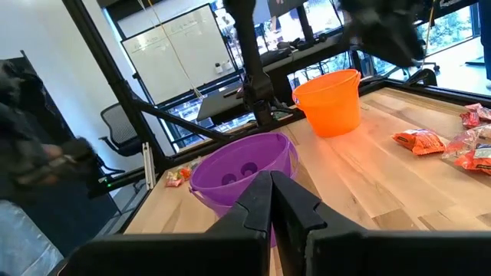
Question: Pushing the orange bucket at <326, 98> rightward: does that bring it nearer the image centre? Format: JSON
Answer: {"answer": "no"}

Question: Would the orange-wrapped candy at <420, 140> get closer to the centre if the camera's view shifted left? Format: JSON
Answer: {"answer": "no"}

